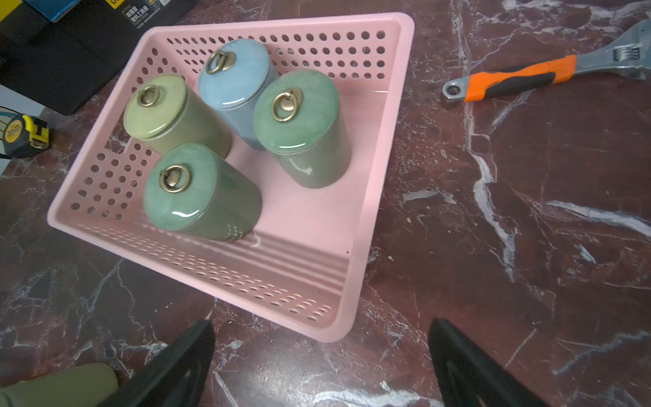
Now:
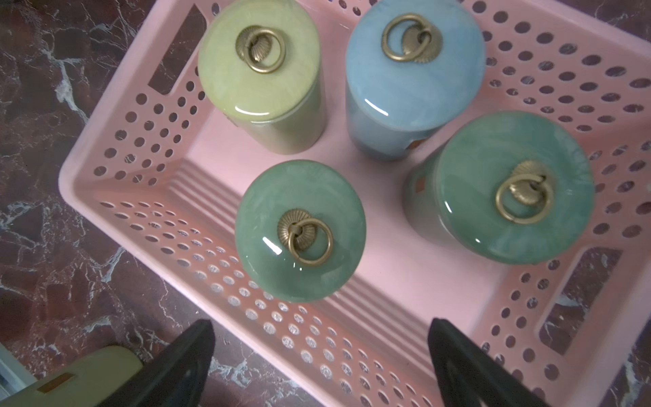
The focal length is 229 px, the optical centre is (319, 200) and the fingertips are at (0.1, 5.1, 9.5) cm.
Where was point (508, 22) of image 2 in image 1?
[290, 38]
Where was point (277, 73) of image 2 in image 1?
[157, 105]
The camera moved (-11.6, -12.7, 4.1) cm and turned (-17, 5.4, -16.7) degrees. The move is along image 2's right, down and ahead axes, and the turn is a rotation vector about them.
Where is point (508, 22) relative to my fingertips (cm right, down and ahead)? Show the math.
Match in image 1: (290, 38)
Lens distortion: small
With the camera's turn undone = (290, 38) rotated by (17, -5.4, 16.7) degrees = (331, -104)
Shift in x = 331 − 508 = -177 px
Pixels from centre = 331 − 319 = 12 px
Depth = (focal length × move right − pixels from centre × move ahead) / shift = (229 × (-11.6) − 12 × 4.1) / (-177) = (-2656.4 − 49.2) / (-177) = -2705.6 / (-177) = 15.3 cm
Right of the camera ≈ 12.7 cm
Down from the camera ≈ -11.1 cm
From the fingertips = (right, down, depth) − fingertips = (12.7, -11.1, 15.3) − (0.1, 5.1, 9.5) = (12.6, -16.2, 5.8) cm
Between the fingers? no
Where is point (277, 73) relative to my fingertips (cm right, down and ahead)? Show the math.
Match in image 1: (157, 105)
Lens distortion: small
With the camera's turn undone = (157, 105) rotated by (17, -5.4, 16.7) degrees = (134, -68)
Shift in x = 134 − 277 = -143 px
Pixels from centre = 134 − 319 = -185 px
Depth = (focal length × move right − pixels from centre × move ahead) / shift = (229 × (-11.6) − (-185) × 4.1) / (-143) = (-2656.4 − (-758.5)) / (-143) = -1897.9 / (-143) = 13.3 cm
Right of the camera ≈ -2.5 cm
Down from the camera ≈ -6.9 cm
From the fingertips = (right, down, depth) − fingertips = (-2.5, -6.9, 13.3) − (0.1, 5.1, 9.5) = (-2.6, -12.0, 3.8) cm
Between the fingers? no
